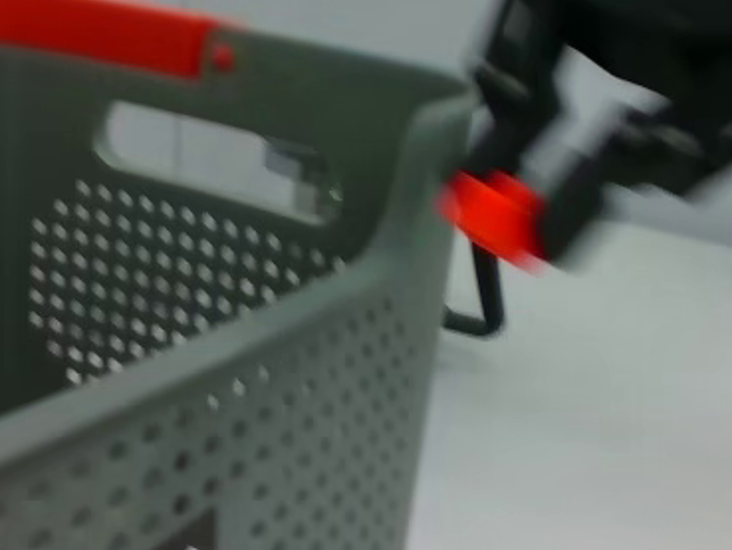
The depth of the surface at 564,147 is ninety-eight centimetres.
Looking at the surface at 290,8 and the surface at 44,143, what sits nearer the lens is the surface at 44,143.
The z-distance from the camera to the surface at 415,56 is eighty-eight centimetres.
